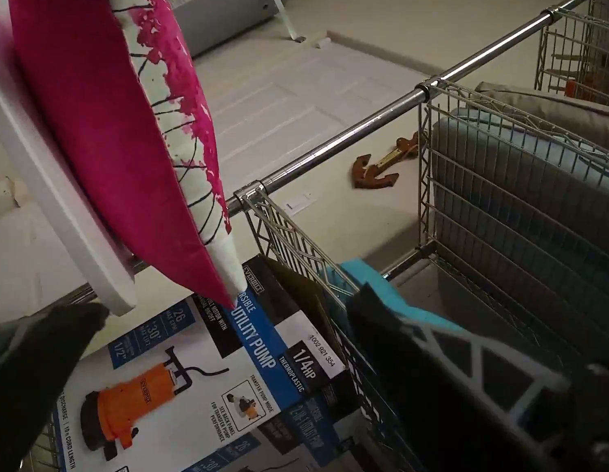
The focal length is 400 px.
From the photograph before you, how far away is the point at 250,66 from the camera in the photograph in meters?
1.974

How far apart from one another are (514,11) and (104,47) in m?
2.150

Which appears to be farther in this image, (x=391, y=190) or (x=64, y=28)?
(x=391, y=190)

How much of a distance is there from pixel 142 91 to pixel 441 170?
24.53 inches

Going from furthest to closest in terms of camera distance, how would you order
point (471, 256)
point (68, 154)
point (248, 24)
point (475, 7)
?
point (248, 24) > point (475, 7) > point (471, 256) > point (68, 154)

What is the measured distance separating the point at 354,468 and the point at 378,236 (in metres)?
0.578

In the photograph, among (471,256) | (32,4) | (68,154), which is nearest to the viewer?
(32,4)

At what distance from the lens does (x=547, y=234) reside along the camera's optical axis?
0.648 metres

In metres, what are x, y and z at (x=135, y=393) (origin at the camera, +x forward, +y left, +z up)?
(0.432, 0.189, -0.185)

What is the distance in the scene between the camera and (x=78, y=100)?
31.7 cm

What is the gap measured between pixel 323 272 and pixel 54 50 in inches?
14.12

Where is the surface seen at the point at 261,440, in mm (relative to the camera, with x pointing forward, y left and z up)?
(415, 40, -216)

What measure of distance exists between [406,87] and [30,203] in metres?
1.733

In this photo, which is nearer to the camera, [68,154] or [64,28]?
[64,28]

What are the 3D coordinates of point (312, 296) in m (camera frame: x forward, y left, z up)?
(0.492, -0.011, -0.074)

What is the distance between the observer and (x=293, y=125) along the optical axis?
161.1cm

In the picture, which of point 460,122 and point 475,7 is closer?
point 460,122

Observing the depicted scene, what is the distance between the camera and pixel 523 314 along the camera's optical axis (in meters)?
0.811

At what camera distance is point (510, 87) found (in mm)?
713

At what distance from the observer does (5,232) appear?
148.4 centimetres

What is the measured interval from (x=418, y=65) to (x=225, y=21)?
1.060m

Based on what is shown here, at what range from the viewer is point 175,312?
0.501 m

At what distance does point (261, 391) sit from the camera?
0.415 meters
